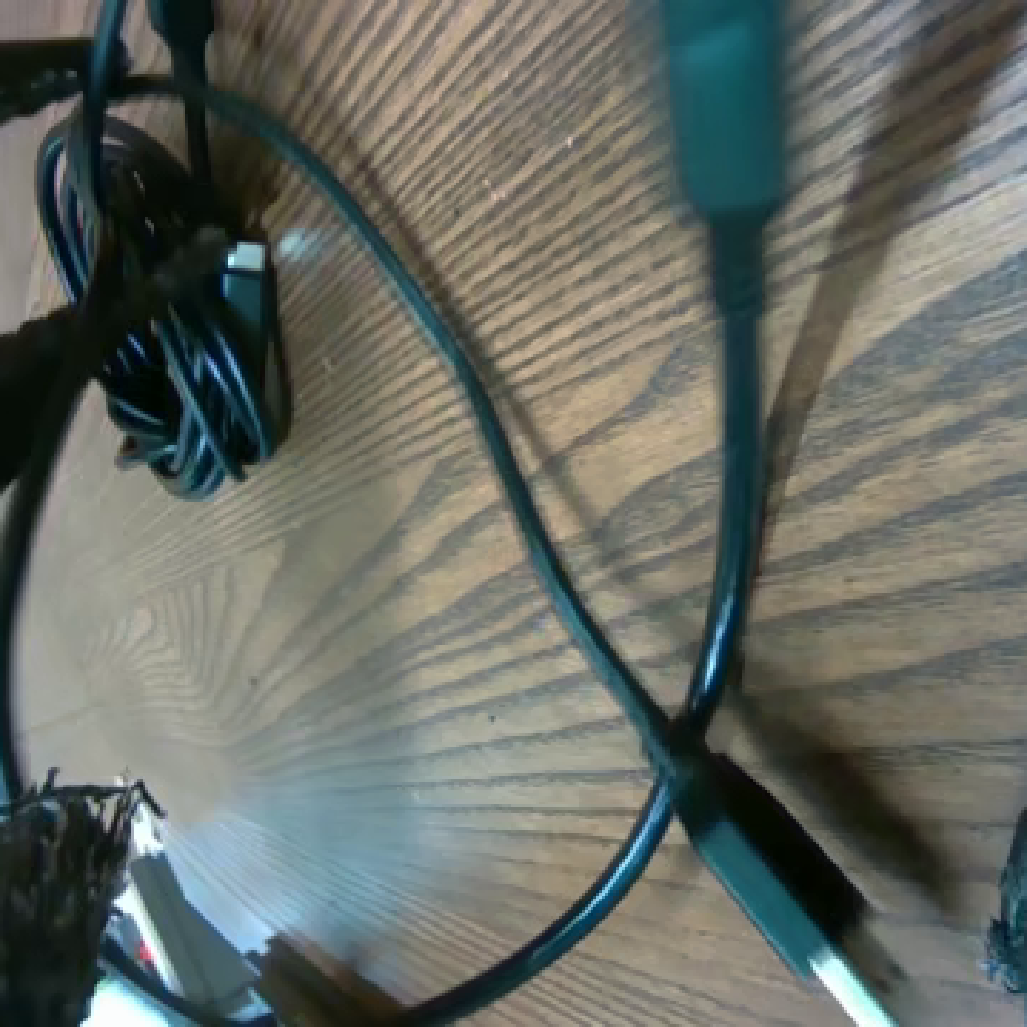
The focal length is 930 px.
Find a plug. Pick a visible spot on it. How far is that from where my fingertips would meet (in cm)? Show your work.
Where the fingertips would meet: at (569, 849), depth ~ 9.5 cm
Plug: at (797, 897), depth ~ 12.6 cm
Forward = object depth - fingertip depth = 12.6 - 9.5 = 3.1 cm
Right of the fingertips ~ 3.1 cm
Down from the fingertips ~ 1.8 cm
Total distance = sqrt(forward**2 + right**2 + down**2) = sqrt(3.1**2 + 3.1**2 + 1.8**2) = 4.7 cm
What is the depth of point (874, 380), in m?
0.099
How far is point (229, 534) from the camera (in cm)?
31.5
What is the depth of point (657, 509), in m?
0.135
